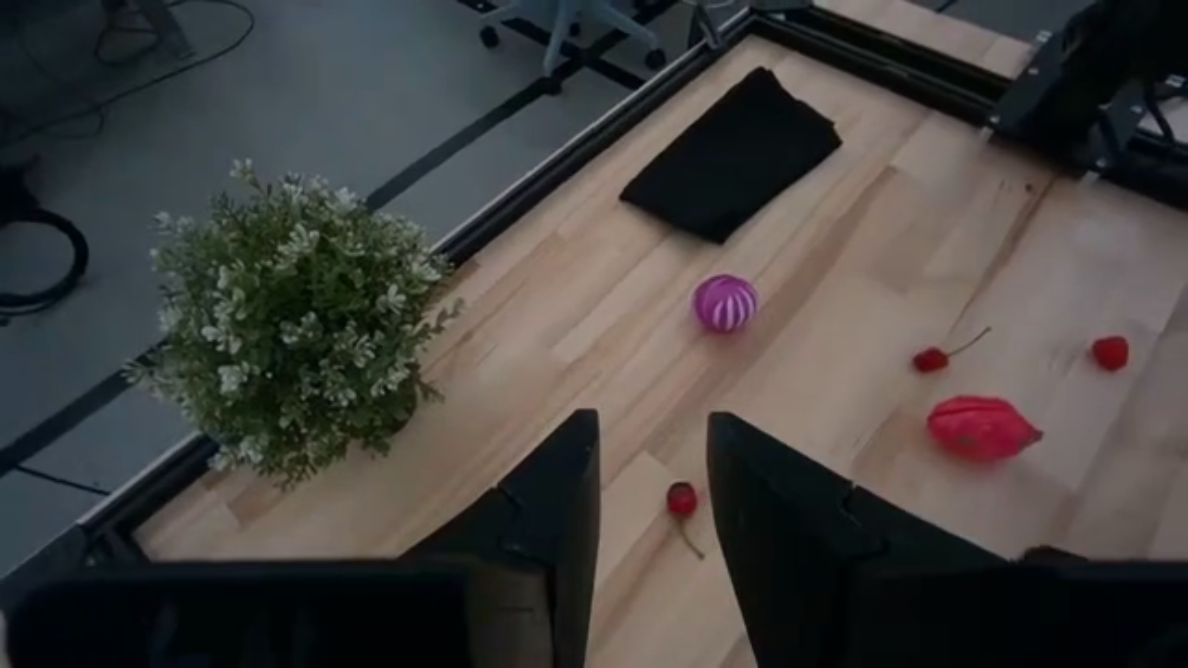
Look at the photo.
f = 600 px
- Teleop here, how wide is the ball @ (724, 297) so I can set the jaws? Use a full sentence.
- To fit around the ball @ (724, 297), the fingers should spread 5.2 cm.
